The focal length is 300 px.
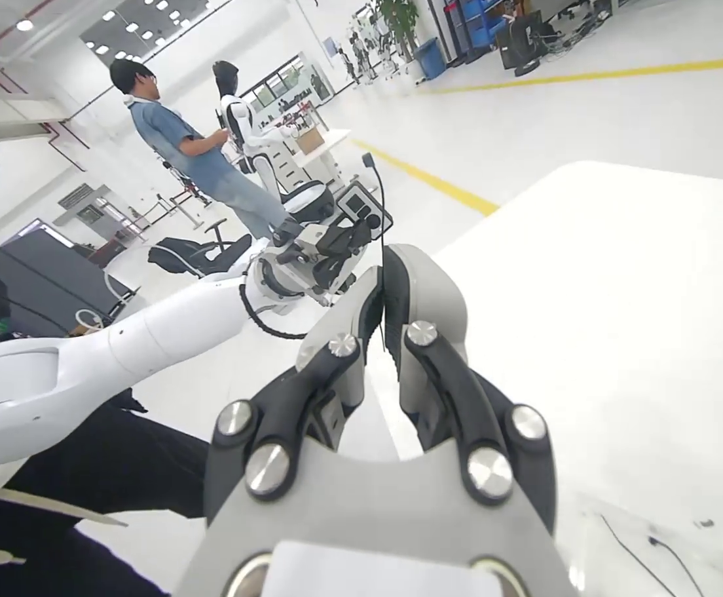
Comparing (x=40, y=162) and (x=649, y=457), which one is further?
(x=40, y=162)

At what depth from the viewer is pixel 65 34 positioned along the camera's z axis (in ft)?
13.973

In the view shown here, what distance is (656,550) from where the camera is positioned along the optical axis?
23.6 centimetres

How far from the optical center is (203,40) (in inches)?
191.75

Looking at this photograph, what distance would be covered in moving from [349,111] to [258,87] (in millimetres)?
1774

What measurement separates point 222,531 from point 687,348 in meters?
0.431

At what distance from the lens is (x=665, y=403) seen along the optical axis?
0.909ft

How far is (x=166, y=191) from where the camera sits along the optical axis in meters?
5.633

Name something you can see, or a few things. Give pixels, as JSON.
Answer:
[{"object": "zip tie", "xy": [381, 213]}]

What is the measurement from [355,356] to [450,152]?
2.821m

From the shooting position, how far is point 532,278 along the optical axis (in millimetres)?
438

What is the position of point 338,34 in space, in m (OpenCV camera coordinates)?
(-0.442, -5.098, 5.060)

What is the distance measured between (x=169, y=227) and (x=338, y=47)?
4.641 metres

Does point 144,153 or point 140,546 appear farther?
point 144,153

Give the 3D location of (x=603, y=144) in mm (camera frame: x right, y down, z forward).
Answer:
(1379, -876, 1467)

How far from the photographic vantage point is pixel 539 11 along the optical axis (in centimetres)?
247.6

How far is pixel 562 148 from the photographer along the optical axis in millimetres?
1636

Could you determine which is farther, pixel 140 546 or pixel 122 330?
pixel 140 546
